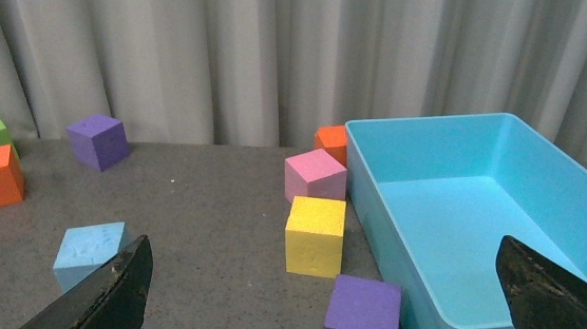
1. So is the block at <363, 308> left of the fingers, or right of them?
Right.
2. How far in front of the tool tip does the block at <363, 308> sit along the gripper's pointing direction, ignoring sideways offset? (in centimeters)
15.9 cm.
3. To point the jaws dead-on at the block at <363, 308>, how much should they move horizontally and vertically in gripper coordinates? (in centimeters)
Right: 5.9 cm, down: 21.4 cm.
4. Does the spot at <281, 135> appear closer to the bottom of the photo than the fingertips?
No.
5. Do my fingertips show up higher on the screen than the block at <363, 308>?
Yes.
